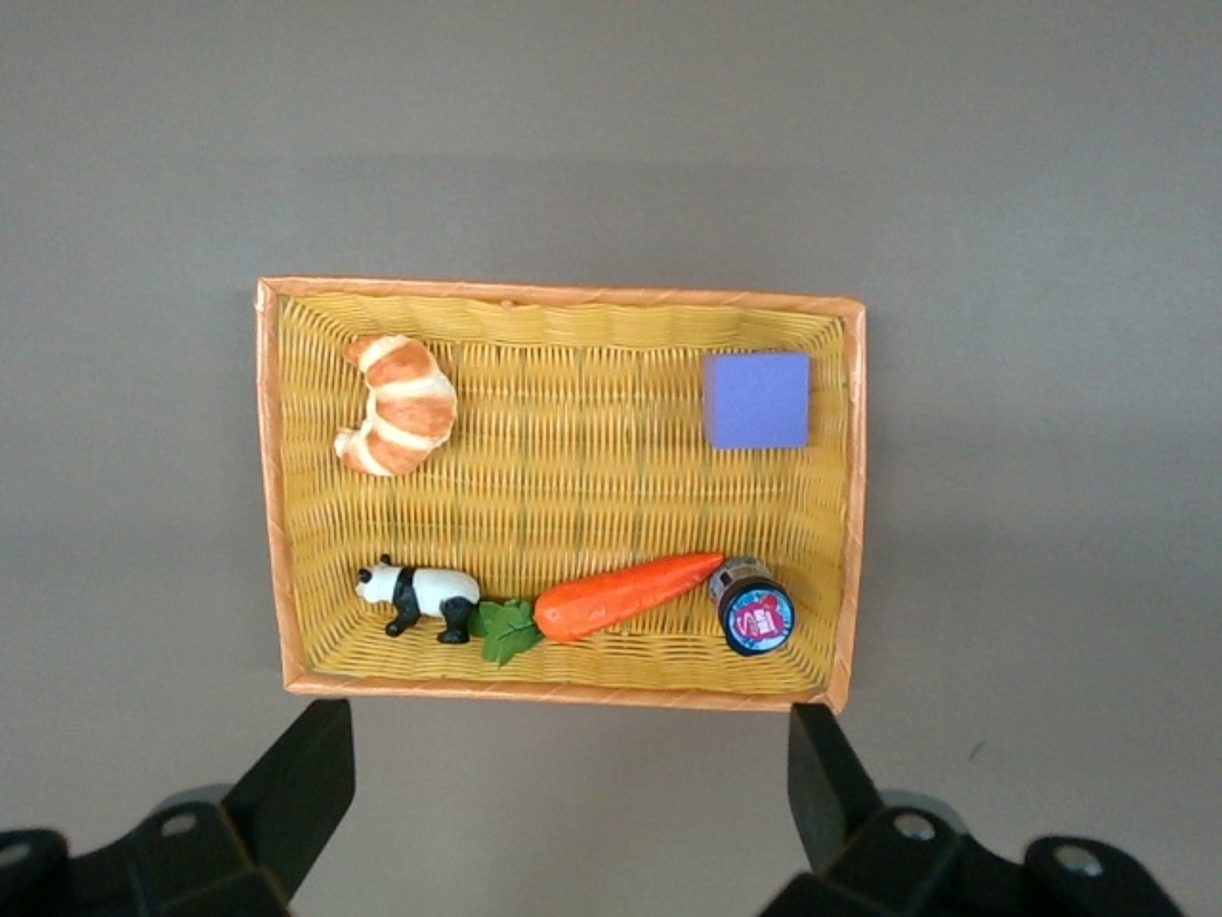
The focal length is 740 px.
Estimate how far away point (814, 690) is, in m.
0.514
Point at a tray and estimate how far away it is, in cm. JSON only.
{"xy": [575, 669], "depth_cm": 53.2}
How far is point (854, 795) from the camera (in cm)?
11.6
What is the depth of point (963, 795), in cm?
59.6
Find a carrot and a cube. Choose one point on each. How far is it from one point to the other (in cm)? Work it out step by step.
Carrot: pixel (629, 595), depth: about 53.4 cm
Cube: pixel (758, 402), depth: about 47.8 cm
Difference across the image: about 15.8 cm
Depth difference = 53.4 - 47.8 = 5.6 cm
Total distance = sqrt(difference across the image^2 + depth difference^2) = sqrt(15.8^2 + 5.6^2) = 16.8 cm
